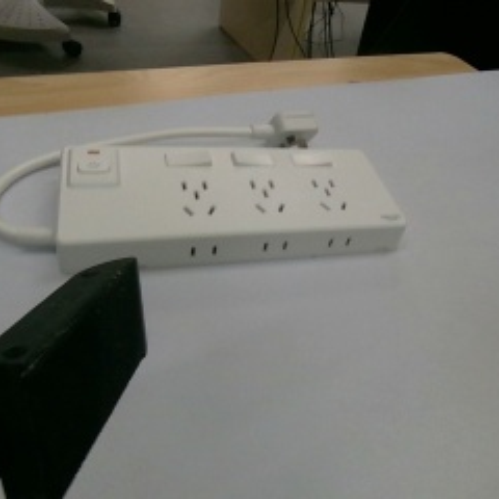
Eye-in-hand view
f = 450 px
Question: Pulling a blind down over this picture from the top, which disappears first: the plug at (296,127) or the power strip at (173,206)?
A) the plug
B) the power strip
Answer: A) the plug

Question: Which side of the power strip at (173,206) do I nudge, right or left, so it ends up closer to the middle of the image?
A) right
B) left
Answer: B) left

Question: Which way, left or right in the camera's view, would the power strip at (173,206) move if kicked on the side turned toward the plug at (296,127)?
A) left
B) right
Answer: A) left

